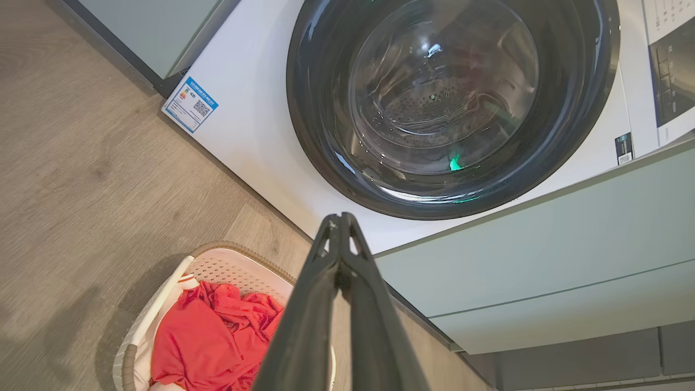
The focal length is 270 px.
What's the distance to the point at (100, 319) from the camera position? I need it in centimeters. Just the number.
35.5

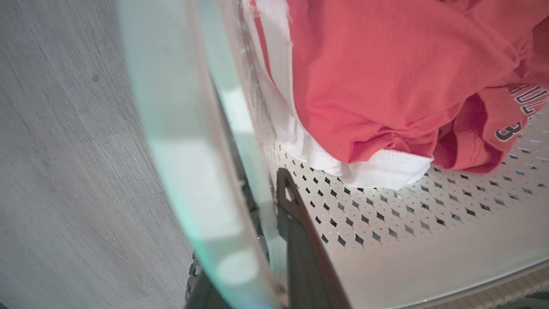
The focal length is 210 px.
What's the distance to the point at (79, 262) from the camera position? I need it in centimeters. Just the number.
47.4

